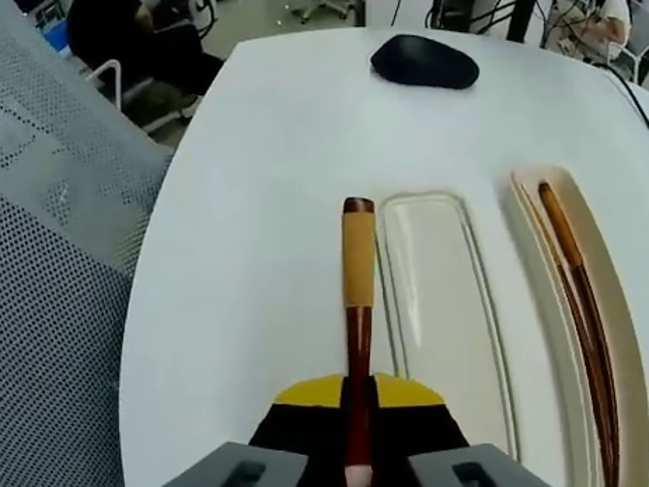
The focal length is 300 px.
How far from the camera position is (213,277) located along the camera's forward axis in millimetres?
163

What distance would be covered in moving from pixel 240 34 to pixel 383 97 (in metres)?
2.74

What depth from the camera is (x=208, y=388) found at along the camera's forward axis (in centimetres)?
13.4

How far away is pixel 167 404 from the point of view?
130mm

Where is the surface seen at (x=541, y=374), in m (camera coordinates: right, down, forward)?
(0.111, 0.069, 0.112)

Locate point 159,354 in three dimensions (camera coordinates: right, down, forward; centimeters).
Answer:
(-9.8, 6.4, 14.5)

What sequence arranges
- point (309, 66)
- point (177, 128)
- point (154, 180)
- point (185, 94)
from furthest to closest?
point (177, 128) → point (185, 94) → point (309, 66) → point (154, 180)

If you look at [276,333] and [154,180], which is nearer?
[276,333]

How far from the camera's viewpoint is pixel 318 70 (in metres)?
0.26

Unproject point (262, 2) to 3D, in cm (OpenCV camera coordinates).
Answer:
(-85.1, -294.2, 268.6)

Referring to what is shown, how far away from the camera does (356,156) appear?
193mm

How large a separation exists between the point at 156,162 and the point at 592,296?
32.8 centimetres

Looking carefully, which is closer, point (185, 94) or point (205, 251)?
point (205, 251)

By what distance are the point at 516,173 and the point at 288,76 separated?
223 millimetres

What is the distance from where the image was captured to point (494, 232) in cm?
15.4

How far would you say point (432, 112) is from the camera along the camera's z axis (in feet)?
0.68

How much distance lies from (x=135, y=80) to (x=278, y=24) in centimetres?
173.7

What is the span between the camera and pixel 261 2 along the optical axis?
2690 mm

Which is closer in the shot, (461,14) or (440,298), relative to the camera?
(440,298)

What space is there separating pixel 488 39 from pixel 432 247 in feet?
1.12

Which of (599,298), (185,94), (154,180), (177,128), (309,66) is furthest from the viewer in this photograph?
(177,128)

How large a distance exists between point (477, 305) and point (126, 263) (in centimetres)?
23.8

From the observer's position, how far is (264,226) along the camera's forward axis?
0.17 m
